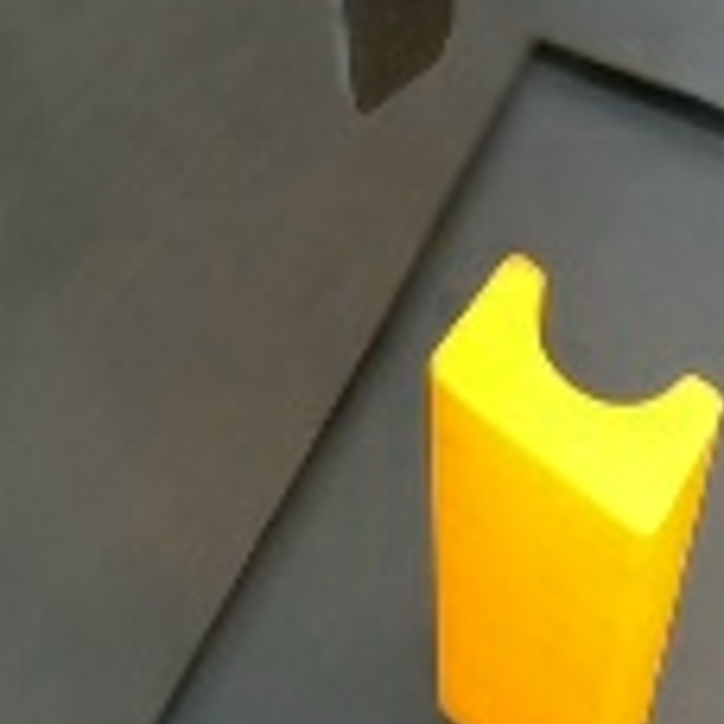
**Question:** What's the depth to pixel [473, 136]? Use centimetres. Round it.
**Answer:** Estimated at 35 centimetres.

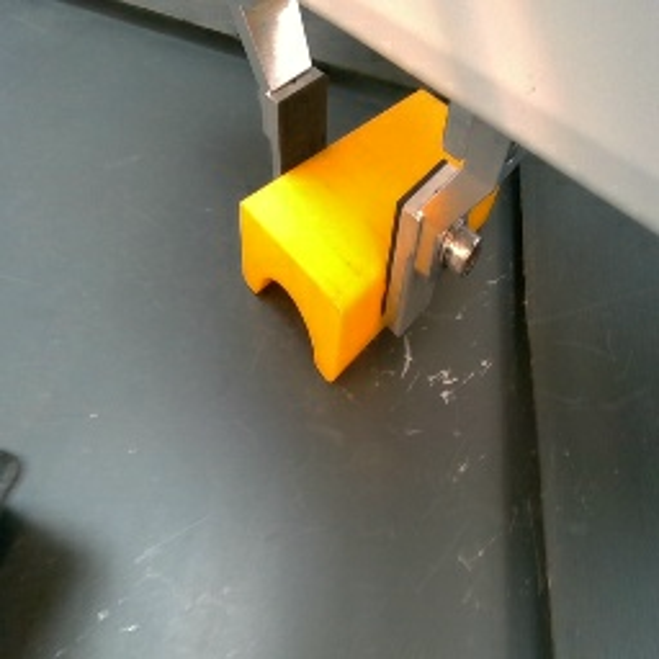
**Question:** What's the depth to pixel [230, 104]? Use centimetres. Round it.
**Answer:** Estimated at 21 centimetres.

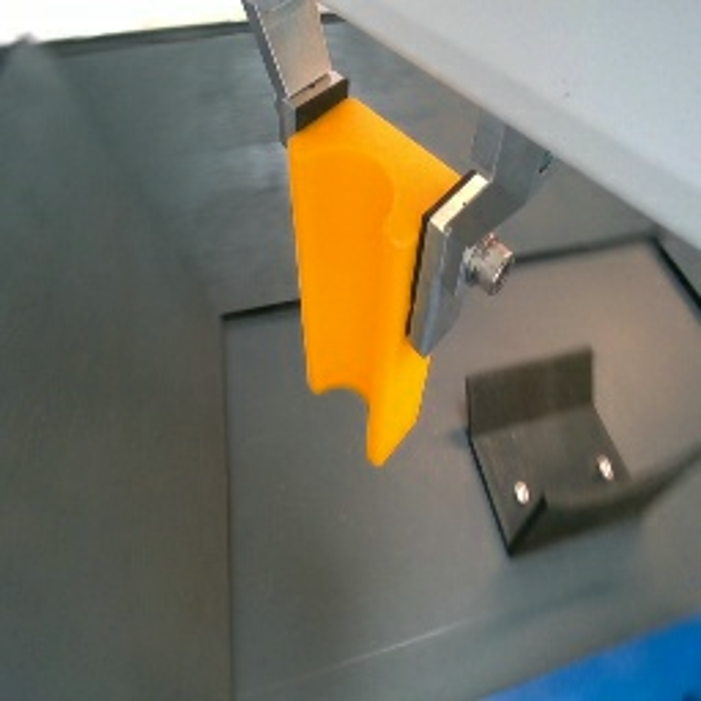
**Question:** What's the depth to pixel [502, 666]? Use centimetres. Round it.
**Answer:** Estimated at 29 centimetres.

